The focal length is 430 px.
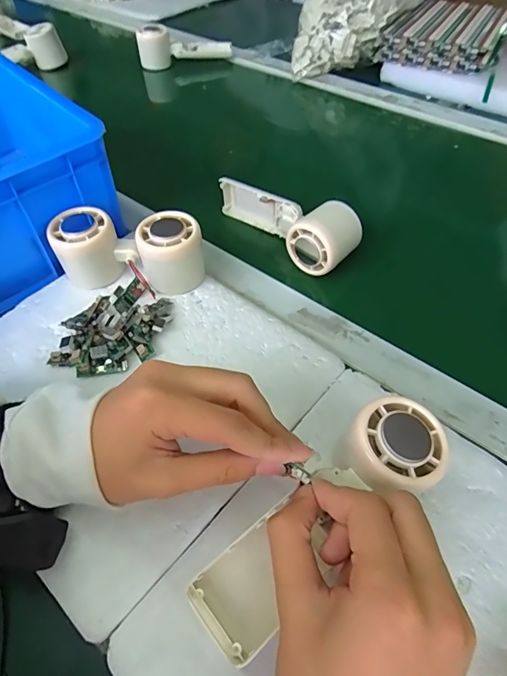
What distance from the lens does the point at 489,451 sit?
0.31 m

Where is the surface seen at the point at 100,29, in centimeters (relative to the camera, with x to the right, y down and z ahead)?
(-35.9, -72.2, 101.1)

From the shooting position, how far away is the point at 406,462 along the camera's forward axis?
24.1 cm

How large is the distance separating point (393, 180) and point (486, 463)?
679mm

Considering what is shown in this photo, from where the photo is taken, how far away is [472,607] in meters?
0.24

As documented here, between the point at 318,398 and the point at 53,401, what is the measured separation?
185mm

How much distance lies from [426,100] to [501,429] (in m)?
0.54

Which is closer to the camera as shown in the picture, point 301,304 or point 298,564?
point 298,564

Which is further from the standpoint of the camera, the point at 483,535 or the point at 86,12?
the point at 86,12

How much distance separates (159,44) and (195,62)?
6.9 centimetres

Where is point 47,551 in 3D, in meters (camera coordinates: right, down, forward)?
(-0.118, 0.122, 0.247)

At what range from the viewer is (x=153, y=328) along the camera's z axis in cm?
36.5

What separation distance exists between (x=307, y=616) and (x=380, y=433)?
103 millimetres

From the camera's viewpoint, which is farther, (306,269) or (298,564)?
(306,269)

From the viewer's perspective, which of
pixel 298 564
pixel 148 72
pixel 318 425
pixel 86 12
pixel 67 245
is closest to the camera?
pixel 298 564

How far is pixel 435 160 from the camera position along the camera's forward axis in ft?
2.57

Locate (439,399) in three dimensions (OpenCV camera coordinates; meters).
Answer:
(0.147, 0.048, 0.340)

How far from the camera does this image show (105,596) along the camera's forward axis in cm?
25.4

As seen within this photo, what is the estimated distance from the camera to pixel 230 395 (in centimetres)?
23.9

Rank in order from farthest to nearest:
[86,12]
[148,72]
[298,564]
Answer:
[86,12], [148,72], [298,564]

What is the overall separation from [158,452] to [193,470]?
0.02 metres

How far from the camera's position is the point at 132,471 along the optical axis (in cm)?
22.7

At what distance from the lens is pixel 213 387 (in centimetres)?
23.7
